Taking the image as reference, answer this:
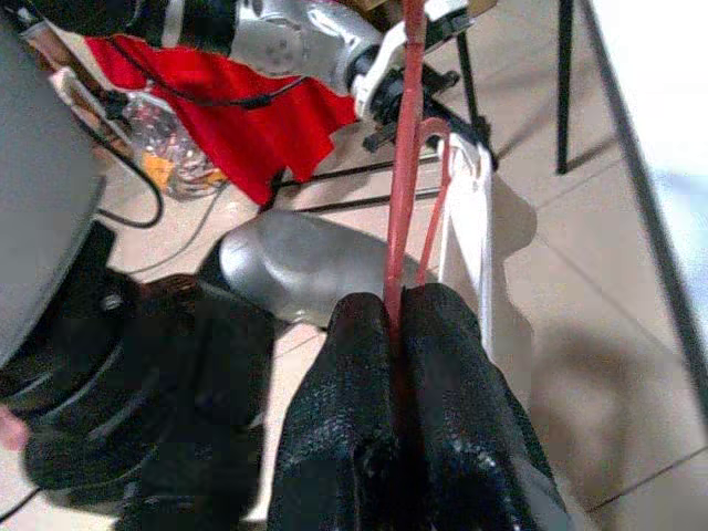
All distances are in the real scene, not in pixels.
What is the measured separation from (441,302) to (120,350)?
18.0 centimetres

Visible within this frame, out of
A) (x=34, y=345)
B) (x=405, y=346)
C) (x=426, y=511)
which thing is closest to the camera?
(x=426, y=511)

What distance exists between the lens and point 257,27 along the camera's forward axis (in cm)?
33.8

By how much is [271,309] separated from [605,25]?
0.903 ft

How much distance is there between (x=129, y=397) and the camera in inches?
8.31

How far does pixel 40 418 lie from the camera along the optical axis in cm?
19.8

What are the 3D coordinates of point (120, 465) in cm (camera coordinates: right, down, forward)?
(-11.1, 9.6, 21.2)

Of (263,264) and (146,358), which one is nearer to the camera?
(146,358)

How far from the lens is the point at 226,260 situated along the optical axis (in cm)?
34.6

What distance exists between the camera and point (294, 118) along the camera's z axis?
108.9cm

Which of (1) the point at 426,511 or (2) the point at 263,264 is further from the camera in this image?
(2) the point at 263,264

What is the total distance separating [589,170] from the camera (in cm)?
106.7

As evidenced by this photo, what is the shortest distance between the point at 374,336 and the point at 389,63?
31.2 cm

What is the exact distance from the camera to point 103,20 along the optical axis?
0.29 metres

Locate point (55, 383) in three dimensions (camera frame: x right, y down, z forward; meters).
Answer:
(-0.129, 0.052, 0.193)

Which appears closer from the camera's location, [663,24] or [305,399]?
[305,399]

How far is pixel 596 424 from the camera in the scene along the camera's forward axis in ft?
2.54

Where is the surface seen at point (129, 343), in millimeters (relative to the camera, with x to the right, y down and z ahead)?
(-106, 39, 212)

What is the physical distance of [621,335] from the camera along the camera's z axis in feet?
2.76

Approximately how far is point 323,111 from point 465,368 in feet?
3.69

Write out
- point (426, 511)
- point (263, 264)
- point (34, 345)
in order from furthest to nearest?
point (263, 264)
point (34, 345)
point (426, 511)

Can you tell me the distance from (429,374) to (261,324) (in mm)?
281

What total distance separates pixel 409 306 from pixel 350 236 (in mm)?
311
